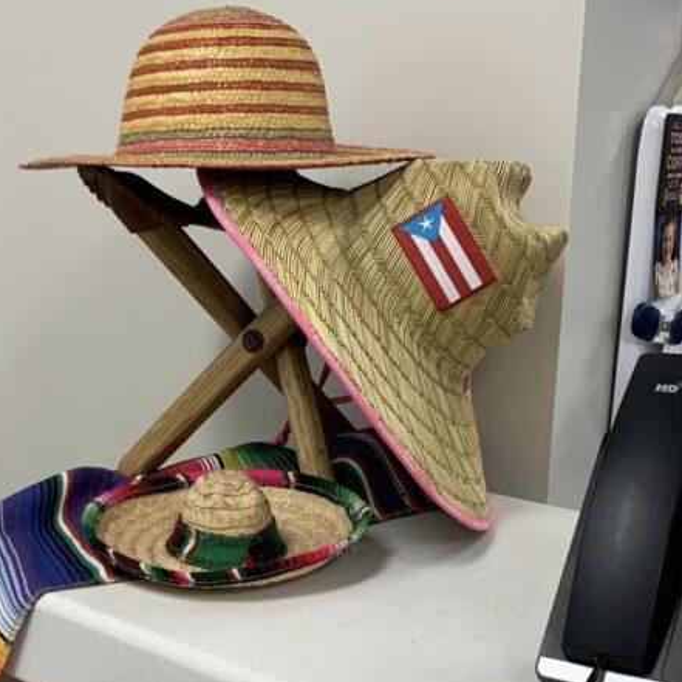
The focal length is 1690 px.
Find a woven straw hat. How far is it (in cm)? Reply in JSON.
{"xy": [229, 101], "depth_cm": 127.0}
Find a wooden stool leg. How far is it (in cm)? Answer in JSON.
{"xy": [189, 260], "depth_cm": 139.5}
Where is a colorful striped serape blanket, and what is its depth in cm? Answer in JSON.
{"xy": [45, 554], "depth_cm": 131.2}
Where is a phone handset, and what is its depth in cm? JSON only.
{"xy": [642, 514], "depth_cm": 107.5}
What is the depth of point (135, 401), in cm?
179.9
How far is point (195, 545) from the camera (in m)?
1.255
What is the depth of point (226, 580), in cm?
124.3
